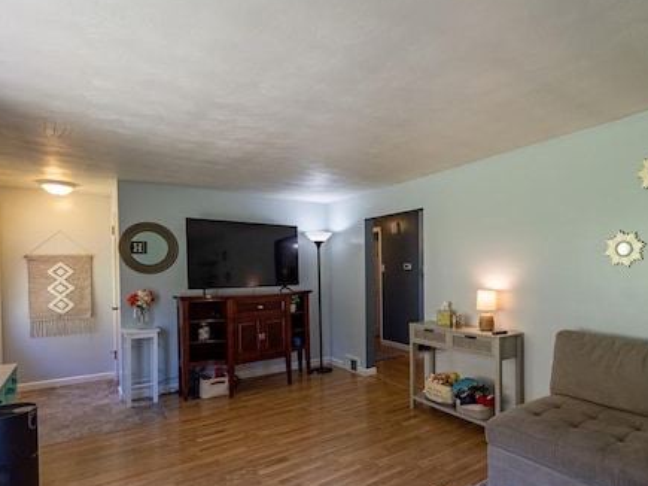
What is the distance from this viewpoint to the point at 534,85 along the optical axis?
2.11 m

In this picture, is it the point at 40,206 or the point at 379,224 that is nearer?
the point at 40,206

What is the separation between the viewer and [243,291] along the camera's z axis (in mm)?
5306

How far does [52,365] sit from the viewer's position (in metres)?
5.28

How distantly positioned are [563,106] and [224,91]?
195 centimetres

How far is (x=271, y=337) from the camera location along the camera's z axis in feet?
15.8

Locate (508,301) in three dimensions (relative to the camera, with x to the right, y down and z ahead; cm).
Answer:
(155, 49, 325)

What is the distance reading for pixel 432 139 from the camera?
3018 mm

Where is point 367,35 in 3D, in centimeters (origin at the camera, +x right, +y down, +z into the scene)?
(19, -84, 174)

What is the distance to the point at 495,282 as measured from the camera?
11.1 ft

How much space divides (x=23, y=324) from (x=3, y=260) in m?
0.74

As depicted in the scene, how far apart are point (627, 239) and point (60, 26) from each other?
3.16 m

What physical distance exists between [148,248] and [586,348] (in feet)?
14.4

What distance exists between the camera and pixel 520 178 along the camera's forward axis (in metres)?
3.21

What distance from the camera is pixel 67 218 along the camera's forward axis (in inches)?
214

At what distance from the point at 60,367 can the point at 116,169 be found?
273 cm

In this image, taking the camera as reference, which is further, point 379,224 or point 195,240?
point 379,224

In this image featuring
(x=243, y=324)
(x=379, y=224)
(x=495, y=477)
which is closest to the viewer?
(x=495, y=477)

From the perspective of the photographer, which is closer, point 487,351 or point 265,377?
point 487,351

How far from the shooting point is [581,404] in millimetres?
2278

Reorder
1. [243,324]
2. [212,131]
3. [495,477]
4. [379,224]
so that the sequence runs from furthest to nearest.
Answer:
1. [379,224]
2. [243,324]
3. [212,131]
4. [495,477]

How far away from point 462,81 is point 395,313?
5.12 metres

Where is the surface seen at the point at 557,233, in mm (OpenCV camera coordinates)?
(1769, -73, 2913)
